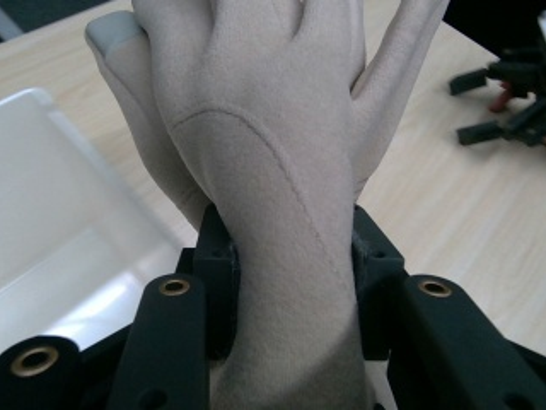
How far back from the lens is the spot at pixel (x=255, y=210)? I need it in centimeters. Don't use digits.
eight centimetres
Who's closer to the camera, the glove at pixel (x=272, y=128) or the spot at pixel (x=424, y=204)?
the glove at pixel (x=272, y=128)
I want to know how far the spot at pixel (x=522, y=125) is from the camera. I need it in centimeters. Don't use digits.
thirty-nine centimetres
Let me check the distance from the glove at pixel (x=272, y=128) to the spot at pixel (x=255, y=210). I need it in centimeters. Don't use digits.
two centimetres
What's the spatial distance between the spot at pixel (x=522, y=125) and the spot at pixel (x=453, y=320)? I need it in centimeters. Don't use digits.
forty-one centimetres
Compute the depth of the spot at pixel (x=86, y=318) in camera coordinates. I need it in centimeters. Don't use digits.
twenty-six centimetres
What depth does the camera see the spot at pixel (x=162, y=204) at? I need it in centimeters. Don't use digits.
thirty-two centimetres
